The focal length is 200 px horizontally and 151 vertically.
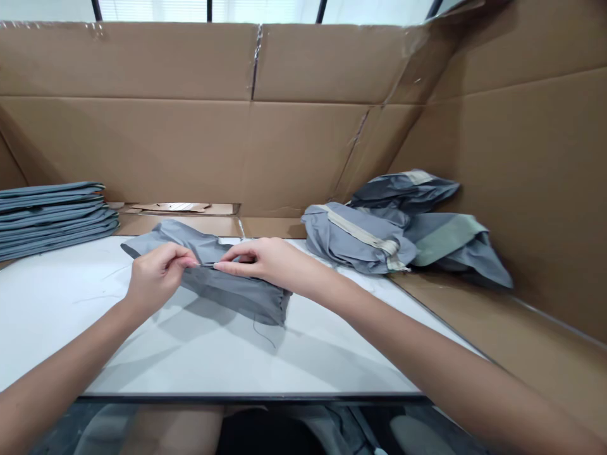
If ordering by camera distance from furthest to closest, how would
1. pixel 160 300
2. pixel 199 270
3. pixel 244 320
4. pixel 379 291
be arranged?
pixel 379 291 > pixel 244 320 > pixel 199 270 > pixel 160 300

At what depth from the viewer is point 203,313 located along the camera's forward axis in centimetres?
28.4

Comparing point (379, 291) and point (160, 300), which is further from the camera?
point (379, 291)

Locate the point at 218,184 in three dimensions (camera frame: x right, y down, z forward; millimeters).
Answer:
(-260, -189, 599)

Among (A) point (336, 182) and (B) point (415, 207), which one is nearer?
(B) point (415, 207)

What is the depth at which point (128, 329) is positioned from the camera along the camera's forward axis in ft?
0.515

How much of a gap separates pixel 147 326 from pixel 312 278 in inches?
10.38

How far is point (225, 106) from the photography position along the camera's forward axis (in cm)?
48.1

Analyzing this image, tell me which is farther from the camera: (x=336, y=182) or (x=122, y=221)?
(x=336, y=182)

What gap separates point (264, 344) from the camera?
27.6 cm

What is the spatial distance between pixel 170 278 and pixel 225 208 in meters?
0.626

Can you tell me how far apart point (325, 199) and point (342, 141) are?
228 millimetres

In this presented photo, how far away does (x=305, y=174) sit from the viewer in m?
0.684

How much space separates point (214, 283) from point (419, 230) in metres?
0.500

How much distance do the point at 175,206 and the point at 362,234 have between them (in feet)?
2.053

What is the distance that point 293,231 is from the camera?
0.656m

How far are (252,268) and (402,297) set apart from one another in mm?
345

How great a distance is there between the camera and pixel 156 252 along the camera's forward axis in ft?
0.572

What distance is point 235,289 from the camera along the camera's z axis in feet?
0.766

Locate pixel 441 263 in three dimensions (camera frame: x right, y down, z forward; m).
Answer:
(0.249, 0.094, 0.540)

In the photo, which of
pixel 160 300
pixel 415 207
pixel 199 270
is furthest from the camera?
pixel 415 207

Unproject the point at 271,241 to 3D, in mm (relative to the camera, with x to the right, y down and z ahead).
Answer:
(-32, 21, 218)

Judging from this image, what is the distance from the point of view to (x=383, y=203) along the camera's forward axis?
712 mm
